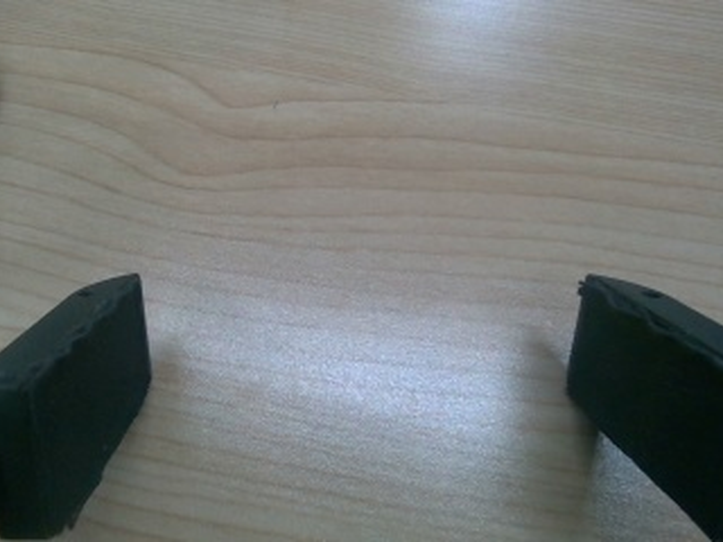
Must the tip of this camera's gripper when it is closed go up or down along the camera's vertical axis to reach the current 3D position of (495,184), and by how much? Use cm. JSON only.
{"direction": "up", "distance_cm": 3.1}

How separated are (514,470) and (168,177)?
0.103m

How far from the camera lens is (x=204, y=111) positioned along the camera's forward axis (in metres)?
0.132

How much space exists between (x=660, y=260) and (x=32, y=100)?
0.555ft

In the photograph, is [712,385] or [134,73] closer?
[712,385]

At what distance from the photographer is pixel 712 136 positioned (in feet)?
0.466

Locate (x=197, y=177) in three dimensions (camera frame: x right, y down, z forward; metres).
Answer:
(-0.042, -0.024, 0.122)

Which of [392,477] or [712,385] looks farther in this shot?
[392,477]

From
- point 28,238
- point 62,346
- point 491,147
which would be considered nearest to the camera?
point 62,346

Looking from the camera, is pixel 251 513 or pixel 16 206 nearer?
pixel 251 513

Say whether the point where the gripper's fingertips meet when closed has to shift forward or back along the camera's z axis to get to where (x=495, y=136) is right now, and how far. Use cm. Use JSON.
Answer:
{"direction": "forward", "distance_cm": 2.3}

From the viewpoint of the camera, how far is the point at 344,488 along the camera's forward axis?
0.092 m

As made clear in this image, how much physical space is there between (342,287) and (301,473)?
1.57 inches

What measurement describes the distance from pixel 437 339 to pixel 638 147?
81 millimetres

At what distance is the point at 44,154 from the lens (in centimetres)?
12.1

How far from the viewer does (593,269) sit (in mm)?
119

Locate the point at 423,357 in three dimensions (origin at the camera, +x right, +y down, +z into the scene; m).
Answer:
(0.013, 0.018, 0.105)

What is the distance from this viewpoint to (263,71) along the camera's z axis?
5.57 inches

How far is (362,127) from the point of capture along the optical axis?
134 mm

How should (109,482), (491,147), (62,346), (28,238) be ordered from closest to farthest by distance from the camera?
(62,346), (109,482), (28,238), (491,147)

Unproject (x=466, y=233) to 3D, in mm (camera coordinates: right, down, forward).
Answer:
(25, -9, 121)

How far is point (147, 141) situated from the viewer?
0.414 ft

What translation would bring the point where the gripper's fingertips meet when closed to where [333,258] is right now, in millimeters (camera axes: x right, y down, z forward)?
(-5, -11, 2)

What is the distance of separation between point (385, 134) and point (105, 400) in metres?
0.096

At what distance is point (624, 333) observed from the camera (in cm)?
8.0

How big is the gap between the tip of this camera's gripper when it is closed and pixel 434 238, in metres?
0.026

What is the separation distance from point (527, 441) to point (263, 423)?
5.2cm
